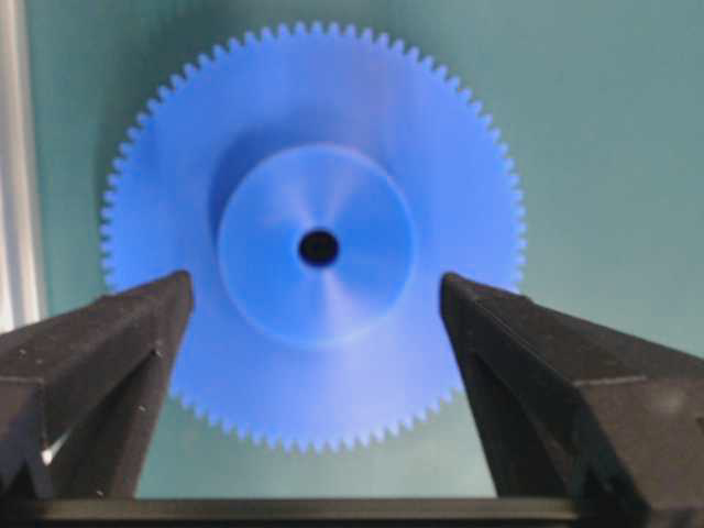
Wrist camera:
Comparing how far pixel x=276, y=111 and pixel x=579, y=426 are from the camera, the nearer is pixel x=579, y=426.
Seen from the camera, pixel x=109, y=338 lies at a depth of 0.116 m.
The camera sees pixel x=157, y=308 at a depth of 0.139 m.
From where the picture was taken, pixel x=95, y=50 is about 0.206 m away.
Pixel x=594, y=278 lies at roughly 0.221 m from the camera.
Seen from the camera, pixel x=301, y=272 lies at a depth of 0.199 m.
